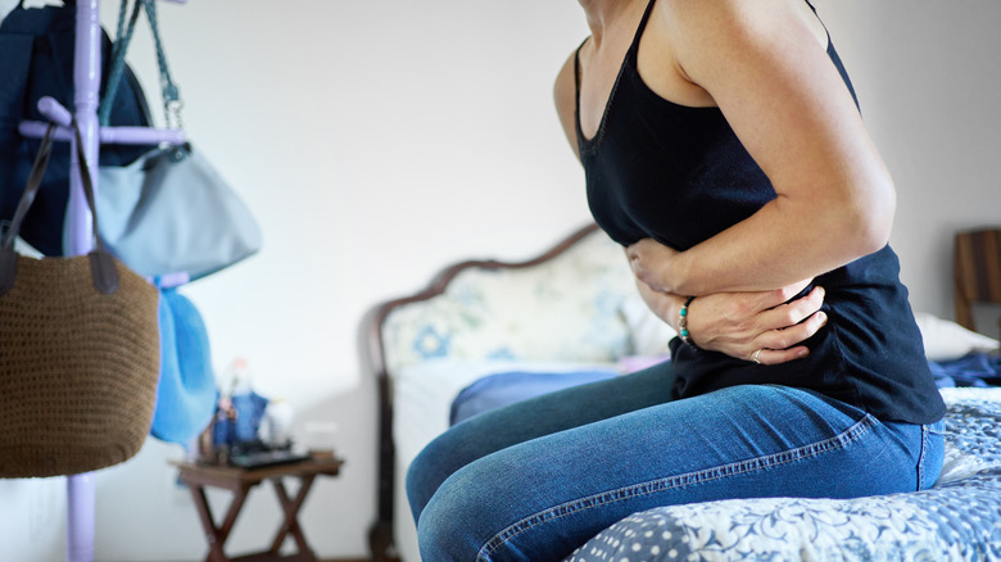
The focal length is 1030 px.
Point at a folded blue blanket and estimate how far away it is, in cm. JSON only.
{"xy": [516, 389], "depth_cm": 190.1}
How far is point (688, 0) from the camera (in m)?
1.03
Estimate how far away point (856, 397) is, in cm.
105.8
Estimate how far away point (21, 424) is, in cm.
131.4
